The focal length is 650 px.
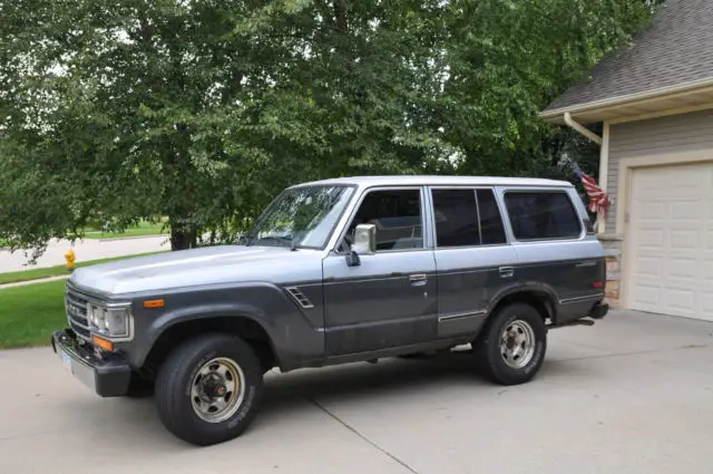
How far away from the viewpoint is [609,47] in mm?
11883

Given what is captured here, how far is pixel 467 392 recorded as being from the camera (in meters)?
6.00

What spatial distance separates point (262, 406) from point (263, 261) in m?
1.44

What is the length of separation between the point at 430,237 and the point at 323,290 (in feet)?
3.96

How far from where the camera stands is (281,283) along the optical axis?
491 cm

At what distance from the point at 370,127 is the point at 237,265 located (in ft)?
20.9

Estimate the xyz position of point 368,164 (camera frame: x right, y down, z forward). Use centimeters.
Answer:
(19, -116, 1045)

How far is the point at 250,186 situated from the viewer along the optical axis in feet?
34.1

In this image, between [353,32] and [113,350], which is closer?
[113,350]

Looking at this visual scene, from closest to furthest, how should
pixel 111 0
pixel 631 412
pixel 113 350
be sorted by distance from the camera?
pixel 113 350 < pixel 631 412 < pixel 111 0

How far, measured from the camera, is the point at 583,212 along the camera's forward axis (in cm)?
686

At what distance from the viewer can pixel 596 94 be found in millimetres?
10750

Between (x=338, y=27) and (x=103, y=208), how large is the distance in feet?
16.7

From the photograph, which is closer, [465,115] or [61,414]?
[61,414]

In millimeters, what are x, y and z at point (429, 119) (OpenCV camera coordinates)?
(1298, -2081, 11617)

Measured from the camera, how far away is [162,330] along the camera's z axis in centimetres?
442

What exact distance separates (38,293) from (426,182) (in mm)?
12910

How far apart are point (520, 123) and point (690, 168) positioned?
10.4 ft

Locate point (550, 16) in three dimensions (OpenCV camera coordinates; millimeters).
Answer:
(3528, -4003, 11852)

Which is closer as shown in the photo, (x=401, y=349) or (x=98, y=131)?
(x=401, y=349)

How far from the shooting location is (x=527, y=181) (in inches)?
260

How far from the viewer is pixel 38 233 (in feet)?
34.0

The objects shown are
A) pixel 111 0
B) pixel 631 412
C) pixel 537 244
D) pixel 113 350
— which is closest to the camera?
pixel 113 350
